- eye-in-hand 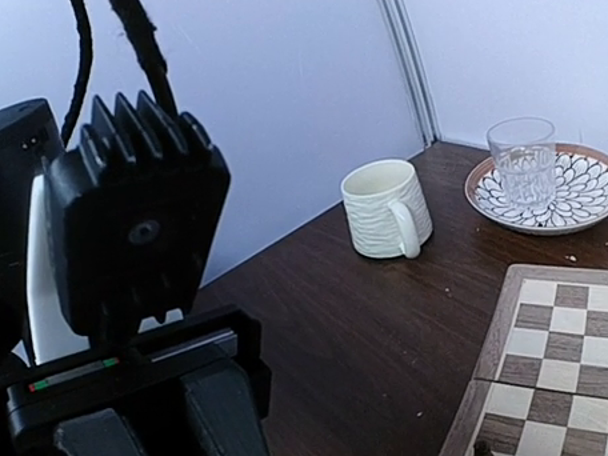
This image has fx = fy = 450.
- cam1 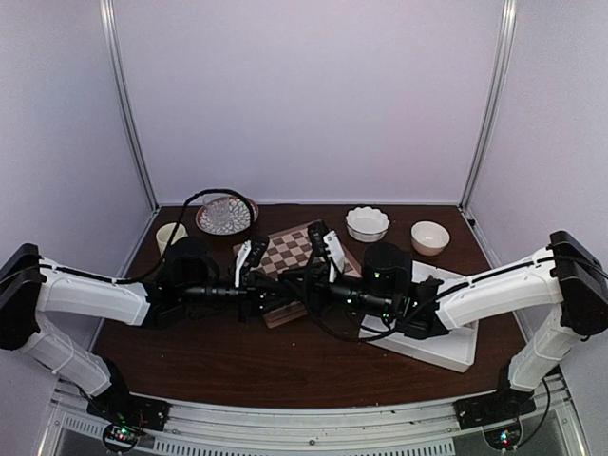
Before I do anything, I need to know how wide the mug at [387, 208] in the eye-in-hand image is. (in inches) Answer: 3.7
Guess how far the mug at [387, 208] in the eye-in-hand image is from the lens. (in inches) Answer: 18.8
